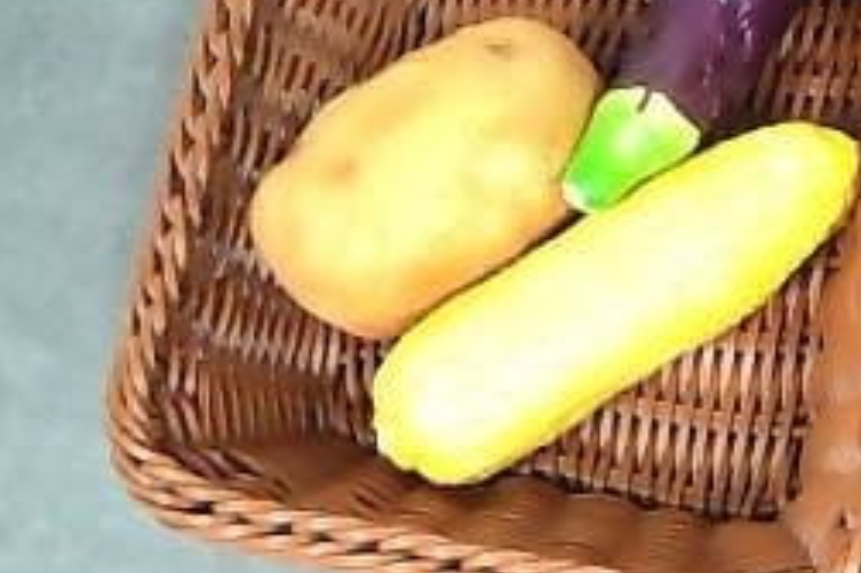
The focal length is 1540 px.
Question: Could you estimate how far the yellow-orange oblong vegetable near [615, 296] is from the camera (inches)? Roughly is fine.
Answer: 14 inches or so.

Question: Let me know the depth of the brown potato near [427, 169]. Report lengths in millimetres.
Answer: Looks like 351 millimetres.

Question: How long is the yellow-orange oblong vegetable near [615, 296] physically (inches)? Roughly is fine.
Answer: I make the yellow-orange oblong vegetable near [615, 296] about 5 inches.

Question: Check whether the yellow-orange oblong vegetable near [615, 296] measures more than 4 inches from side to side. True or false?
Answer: False

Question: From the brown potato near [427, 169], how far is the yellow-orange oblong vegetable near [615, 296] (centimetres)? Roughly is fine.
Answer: About 5 centimetres.

